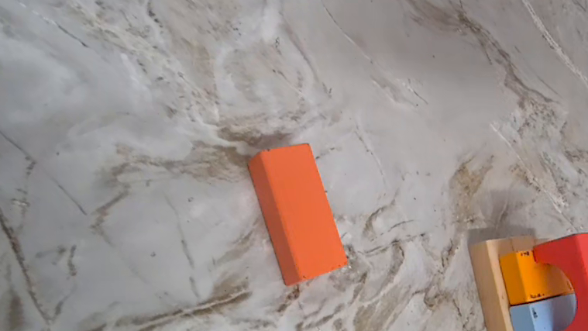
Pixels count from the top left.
If a curtain were drawn across the photo starting from the left edge, would the blue block at [539, 318] be hidden before the centre is?
no
Does the left side of the frame lie nearer to the blue block at [539, 318] than the right side does?
no
To decrease the gap between the red block at [580, 253] and the orange brick at [286, 173] by moving only the red block at [580, 253], do I sweep it left or right in the image?
left
If a laser pointer's dot moved from the red block at [580, 253] to the orange brick at [286, 173] on a screen displaying this picture, would it travel left or right?
left
